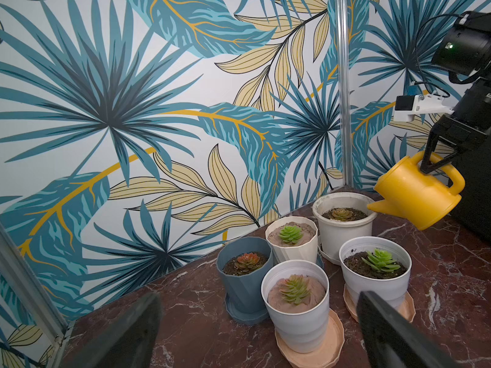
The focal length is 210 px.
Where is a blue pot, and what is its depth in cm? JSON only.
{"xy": [243, 286], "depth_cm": 44.0}
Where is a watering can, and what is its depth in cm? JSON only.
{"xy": [419, 200], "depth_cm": 40.1}
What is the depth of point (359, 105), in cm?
91.2
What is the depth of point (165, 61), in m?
0.60
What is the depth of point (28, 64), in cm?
46.8
